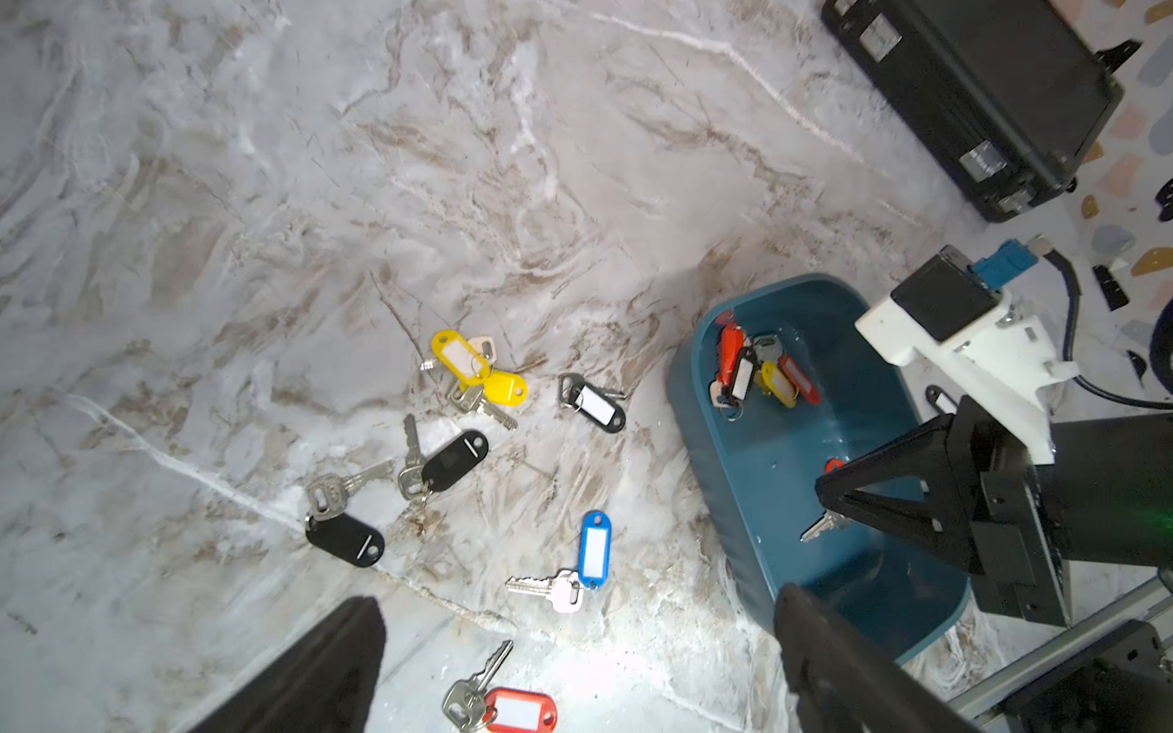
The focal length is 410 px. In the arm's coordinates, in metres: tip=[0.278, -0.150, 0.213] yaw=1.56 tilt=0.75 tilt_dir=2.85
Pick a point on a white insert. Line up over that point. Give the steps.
White insert: pixel (594, 402)
Going straight down, the gripper lands at: (506, 534)
Offset right in the picture ≈ 0.060 m
Offset up in the picture ≈ 0.086 m
Picture right, in the arm's axes = (cos(yaw), sin(yaw)) = (cos(1.56), sin(1.56)) = (0.011, 1.000)
Picture up, in the arm's axes = (-sin(yaw), cos(yaw)) = (-1.000, 0.011)
Move = offset right × picture right + offset up × picture up = 0.060 × (0.011, 1.000) + 0.086 × (-1.000, 0.011) = (-0.085, 0.061) m
Target = tip + move = (0.278, -0.150) + (-0.085, 0.061) = (0.193, -0.089) m
Length of the move = √((-0.085)² + 0.061²) = 0.105 m
Lined up already (within 0.02 m)? 0.105 ≥ 0.02, so no
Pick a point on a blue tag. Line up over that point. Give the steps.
Blue tag: pixel (595, 549)
Going straight down, the gripper lands at: (506, 534)
Offset right in the picture ≈ 0.061 m
Offset up in the picture ≈ -0.011 m
Picture right, in the arm's axes = (cos(yaw), sin(yaw)) = (cos(1.56), sin(1.56)) = (0.011, 1.000)
Picture up, in the arm's axes = (-sin(yaw), cos(yaw)) = (-1.000, 0.011)
Move = offset right × picture right + offset up × picture up = 0.061 × (0.011, 1.000) + (-0.011) × (-1.000, 0.011) = (0.012, 0.061) m
Target = tip + move = (0.278, -0.150) + (0.012, 0.061) = (0.290, -0.089) m
Length of the move = √(0.012² + 0.061²) = 0.062 m
Lined up already (within 0.02 m)? 0.062 ≥ 0.02, so no
